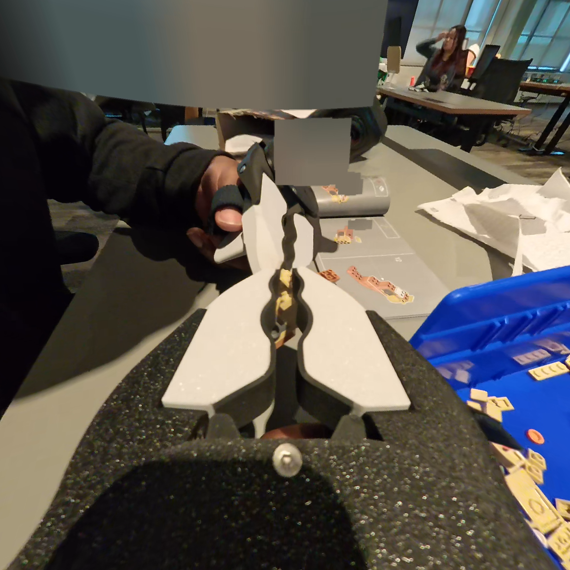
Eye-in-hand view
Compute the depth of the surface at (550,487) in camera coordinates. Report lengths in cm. about 14.1 centimeters
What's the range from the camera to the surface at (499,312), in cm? about 13.0 centimeters
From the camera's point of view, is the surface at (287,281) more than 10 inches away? no
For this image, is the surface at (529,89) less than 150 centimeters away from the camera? no
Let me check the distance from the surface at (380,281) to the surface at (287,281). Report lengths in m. about 0.166 meters
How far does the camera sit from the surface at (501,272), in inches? about 11.4 inches
